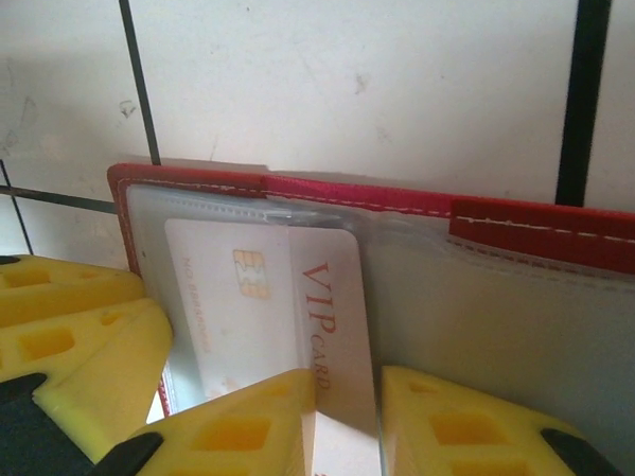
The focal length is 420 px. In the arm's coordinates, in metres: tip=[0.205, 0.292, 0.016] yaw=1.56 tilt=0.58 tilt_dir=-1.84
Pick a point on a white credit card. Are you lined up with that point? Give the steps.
White credit card: at (318, 294)
Spot straight below the gripper: (348, 389)
Offset right in the image ≈ -0.005 m
Offset up in the image ≈ 0.023 m
Image right, in the arm's axes = (cos(yaw), sin(yaw)) = (cos(1.56), sin(1.56)) = (0.011, 1.000)
Image up, in the arm's axes = (-sin(yaw), cos(yaw)) = (-1.000, 0.011)
Move = offset right · image right + offset up · image up = -0.005 · (0.011, 1.000) + 0.023 · (-1.000, 0.011) = (-0.023, -0.005) m
Goal = tip + move = (0.205, 0.292) + (-0.023, -0.005) = (0.182, 0.287) m
Length of the move = √((-0.023)² + (-0.005)²) = 0.024 m
Lined up (within 0.02 m)? 0.024 ≥ 0.02, so no
